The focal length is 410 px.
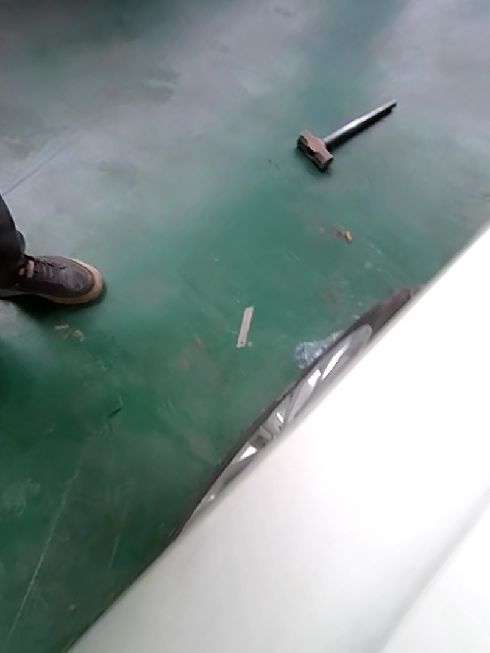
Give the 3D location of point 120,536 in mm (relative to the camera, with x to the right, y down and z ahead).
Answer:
(-252, 428, 842)

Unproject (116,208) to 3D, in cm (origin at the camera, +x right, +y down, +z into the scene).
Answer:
(-32.8, -30.0, 105.3)

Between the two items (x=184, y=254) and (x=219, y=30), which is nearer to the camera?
(x=184, y=254)

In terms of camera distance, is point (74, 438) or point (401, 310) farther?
point (74, 438)

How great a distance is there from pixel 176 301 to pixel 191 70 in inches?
26.84

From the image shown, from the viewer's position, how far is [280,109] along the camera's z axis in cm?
115.1

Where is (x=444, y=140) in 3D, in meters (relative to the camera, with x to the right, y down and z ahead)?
(0.589, -0.549, 1.222)

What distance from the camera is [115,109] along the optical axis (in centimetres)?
112.7

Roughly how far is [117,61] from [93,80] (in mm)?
101

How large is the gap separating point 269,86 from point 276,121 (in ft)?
0.410

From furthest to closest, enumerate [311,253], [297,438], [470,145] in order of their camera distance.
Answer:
[470,145], [311,253], [297,438]

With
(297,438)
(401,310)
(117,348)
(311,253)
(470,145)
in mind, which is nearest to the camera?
(401,310)

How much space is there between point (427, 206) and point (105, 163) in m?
0.871

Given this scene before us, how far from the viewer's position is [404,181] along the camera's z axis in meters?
1.166

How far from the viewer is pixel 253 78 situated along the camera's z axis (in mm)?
1170

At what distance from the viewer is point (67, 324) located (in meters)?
0.965

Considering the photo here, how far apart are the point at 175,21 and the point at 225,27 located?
0.158m

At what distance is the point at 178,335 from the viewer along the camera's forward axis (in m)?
0.986

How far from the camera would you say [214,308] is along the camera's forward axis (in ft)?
3.299

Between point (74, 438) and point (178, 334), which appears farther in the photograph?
point (178, 334)

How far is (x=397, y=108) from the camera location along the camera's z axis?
120.8 cm

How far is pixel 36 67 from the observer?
1.143 m

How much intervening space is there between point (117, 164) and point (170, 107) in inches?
9.05
